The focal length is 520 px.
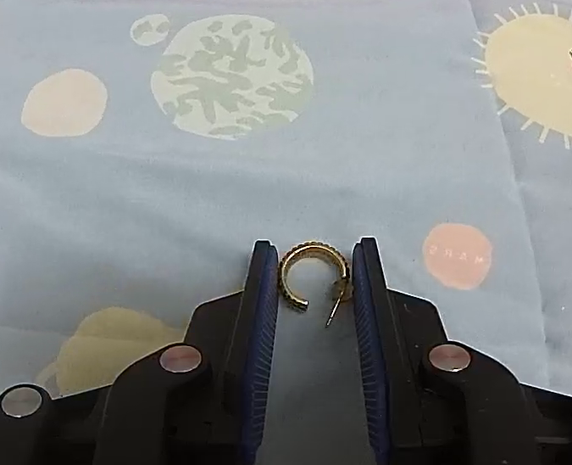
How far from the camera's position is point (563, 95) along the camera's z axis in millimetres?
163

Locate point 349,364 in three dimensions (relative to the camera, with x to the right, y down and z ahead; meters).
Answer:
(0.015, 0.033, 0.127)

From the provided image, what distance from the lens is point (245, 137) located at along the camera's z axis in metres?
0.152

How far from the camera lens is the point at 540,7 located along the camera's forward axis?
0.180 meters

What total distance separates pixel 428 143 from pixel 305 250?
0.051 meters

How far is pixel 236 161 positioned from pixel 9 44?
0.330ft

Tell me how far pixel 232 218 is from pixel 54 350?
6.0 cm

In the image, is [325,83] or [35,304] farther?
[325,83]

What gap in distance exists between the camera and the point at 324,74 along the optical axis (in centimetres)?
16.2

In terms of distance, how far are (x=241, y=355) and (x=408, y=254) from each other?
0.066m

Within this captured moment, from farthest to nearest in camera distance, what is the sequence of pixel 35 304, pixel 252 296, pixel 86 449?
1. pixel 35 304
2. pixel 252 296
3. pixel 86 449

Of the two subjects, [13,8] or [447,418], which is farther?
[13,8]

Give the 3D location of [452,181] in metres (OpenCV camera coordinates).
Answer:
(0.048, -0.014, 0.148)

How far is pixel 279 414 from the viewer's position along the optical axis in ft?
0.397

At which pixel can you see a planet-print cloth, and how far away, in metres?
(63, 154), 0.148 metres

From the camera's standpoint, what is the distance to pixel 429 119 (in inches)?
6.17

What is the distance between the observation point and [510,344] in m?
0.128

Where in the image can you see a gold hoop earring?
(302,277)

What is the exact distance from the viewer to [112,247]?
13.7 cm
